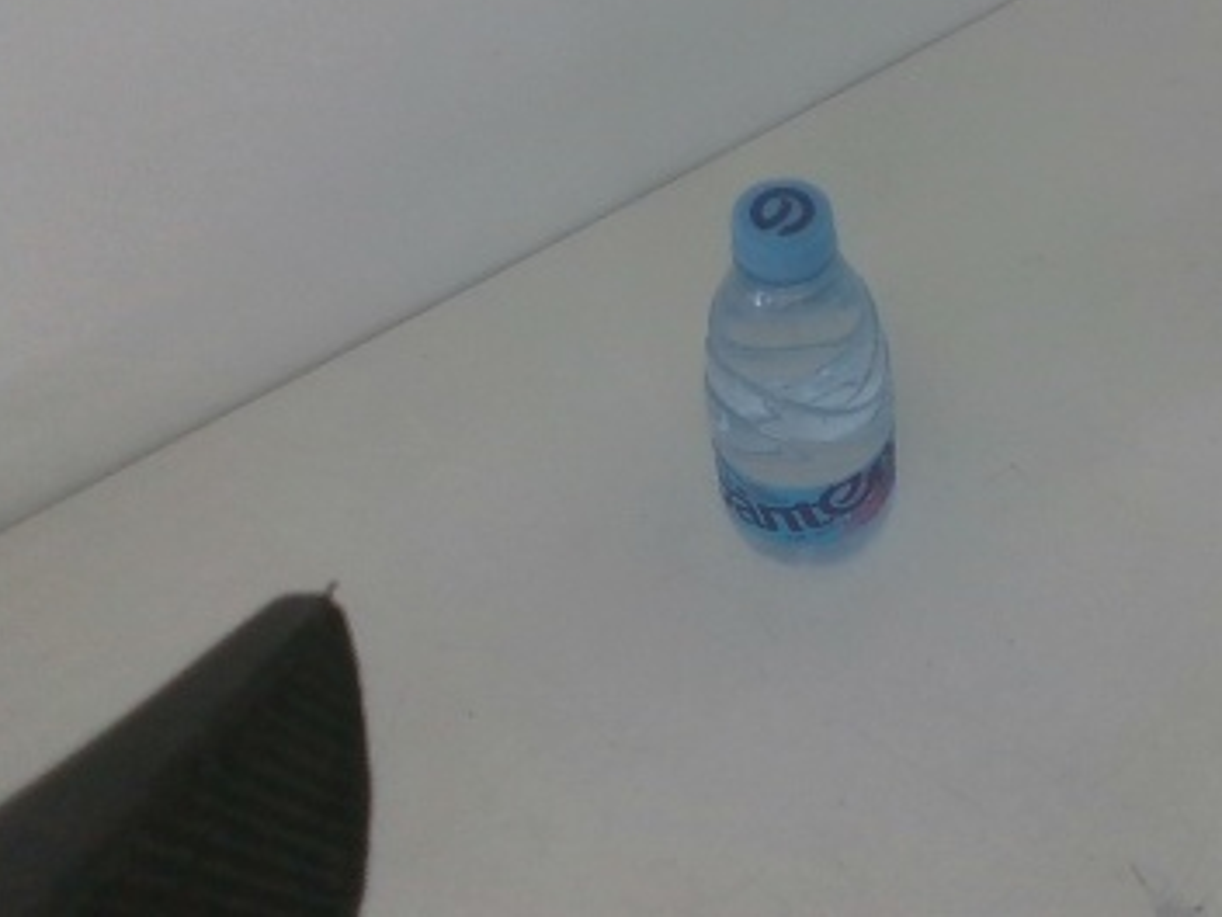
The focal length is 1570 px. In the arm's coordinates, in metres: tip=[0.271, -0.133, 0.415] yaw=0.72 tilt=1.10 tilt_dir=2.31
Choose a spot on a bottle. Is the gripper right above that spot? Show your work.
Bottle: at (800, 390)
Where the gripper would land: below the picture
Error right in the picture ≈ -0.015 m
Error up in the picture ≈ 0.251 m
Picture right, in the arm's axes = (cos(yaw), sin(yaw)) = (cos(0.72), sin(0.72)) = (0.752, 0.659)
Picture up, in the arm's axes = (-sin(yaw), cos(yaw)) = (-0.659, 0.752)
Move = error right × picture right + error up × picture up = -0.015 × (0.752, 0.659) + 0.251 × (-0.659, 0.752) = (-0.177, 0.179) m
Target = tip + move = (0.271, -0.133) + (-0.177, 0.179) = (0.094, 0.046) m
Distance to move = √((-0.177)² + 0.179²) = 0.252 m
Lined up (within 0.02 m)? 0.252 ≥ 0.02, so no
